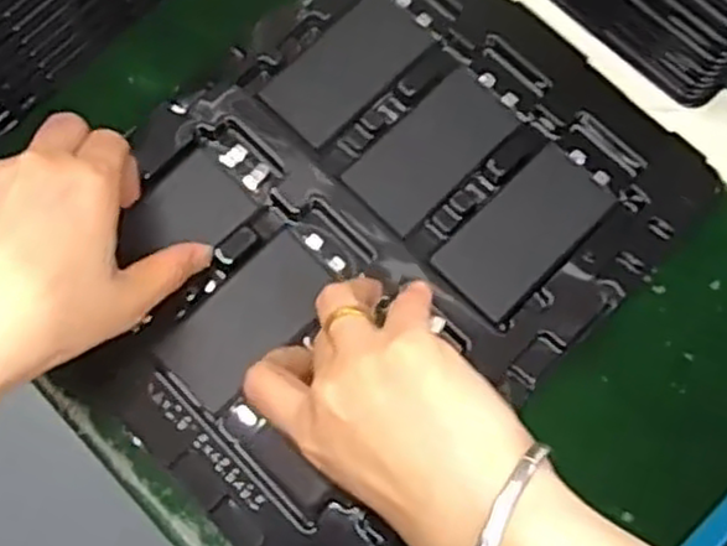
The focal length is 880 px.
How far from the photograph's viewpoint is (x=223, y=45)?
439mm

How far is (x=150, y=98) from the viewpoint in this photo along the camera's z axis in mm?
441

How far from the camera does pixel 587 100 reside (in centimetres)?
42.3

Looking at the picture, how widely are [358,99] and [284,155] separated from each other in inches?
1.81

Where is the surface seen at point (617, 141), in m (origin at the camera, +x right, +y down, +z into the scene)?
(0.121, -0.062, 0.417)

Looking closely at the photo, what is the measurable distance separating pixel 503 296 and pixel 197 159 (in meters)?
0.16

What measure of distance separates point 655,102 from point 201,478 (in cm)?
27.6

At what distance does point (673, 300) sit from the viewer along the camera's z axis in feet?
1.34

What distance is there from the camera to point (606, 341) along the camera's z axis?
40.6 centimetres

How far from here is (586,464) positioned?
1.289 feet

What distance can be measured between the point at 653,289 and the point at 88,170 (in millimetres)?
257

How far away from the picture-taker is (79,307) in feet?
1.09

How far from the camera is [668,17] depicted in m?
0.40

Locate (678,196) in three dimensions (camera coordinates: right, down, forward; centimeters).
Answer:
(14.7, -3.6, 41.2)

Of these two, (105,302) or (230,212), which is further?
(230,212)

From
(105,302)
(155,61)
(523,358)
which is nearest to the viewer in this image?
(105,302)

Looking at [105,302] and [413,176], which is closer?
[105,302]

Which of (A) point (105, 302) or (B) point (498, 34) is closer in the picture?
(A) point (105, 302)

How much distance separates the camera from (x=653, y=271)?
0.41 m

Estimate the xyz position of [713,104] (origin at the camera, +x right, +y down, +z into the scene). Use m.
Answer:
(0.174, -0.084, 0.437)

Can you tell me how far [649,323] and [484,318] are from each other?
0.257ft

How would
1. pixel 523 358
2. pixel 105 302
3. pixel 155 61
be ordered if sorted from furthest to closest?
pixel 155 61 → pixel 523 358 → pixel 105 302

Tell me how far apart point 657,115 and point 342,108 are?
15.1 cm
